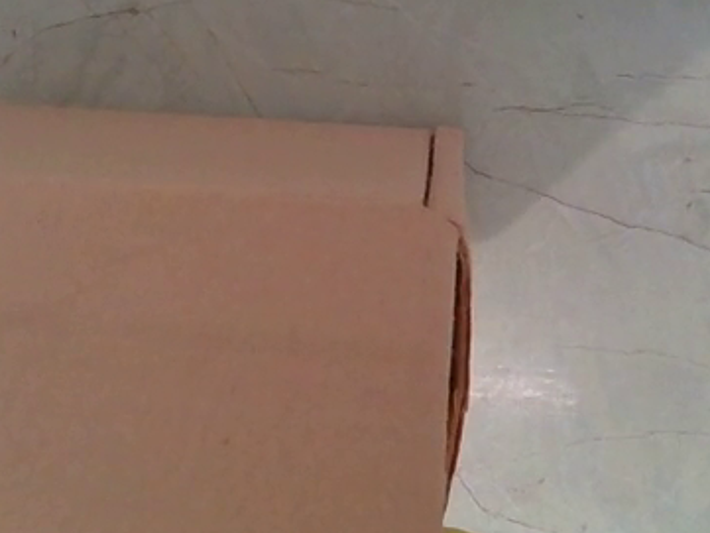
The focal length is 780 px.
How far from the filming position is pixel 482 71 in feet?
0.578

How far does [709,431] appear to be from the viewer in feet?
0.641

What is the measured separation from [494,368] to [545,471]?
0.111ft

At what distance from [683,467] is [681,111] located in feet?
0.310

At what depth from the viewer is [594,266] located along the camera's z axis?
0.186 m

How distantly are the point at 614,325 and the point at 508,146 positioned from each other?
0.174 feet

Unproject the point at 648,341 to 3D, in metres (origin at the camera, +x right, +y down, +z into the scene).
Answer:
(0.074, 0.019, 0.190)

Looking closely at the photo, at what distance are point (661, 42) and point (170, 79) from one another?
0.115m

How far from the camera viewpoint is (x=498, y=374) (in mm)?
200

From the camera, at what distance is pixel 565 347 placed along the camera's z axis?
0.638 feet

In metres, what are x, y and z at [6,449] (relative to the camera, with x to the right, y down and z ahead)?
(-0.040, 0.021, 0.091)

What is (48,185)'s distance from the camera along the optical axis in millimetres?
105

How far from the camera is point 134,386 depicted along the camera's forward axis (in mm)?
92

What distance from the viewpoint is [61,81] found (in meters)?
0.195

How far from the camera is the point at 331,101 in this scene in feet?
0.606

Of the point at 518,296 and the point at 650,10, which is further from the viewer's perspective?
the point at 518,296

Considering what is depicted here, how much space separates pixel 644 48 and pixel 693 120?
2.0 cm

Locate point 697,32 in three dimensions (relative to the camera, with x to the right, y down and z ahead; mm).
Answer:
(75, -52, 165)

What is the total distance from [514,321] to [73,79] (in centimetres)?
12.4

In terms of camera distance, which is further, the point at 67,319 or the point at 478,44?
the point at 478,44

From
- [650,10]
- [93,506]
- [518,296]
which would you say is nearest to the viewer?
[93,506]

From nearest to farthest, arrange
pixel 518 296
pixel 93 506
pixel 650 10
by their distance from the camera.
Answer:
pixel 93 506, pixel 650 10, pixel 518 296

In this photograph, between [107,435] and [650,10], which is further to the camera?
[650,10]
